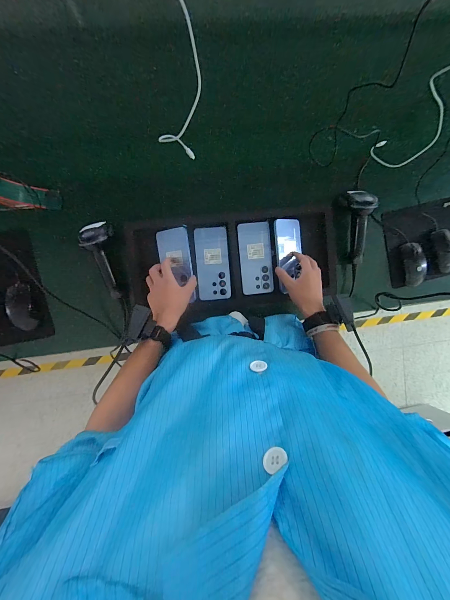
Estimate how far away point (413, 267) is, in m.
0.631
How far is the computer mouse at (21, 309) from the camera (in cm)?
56.6
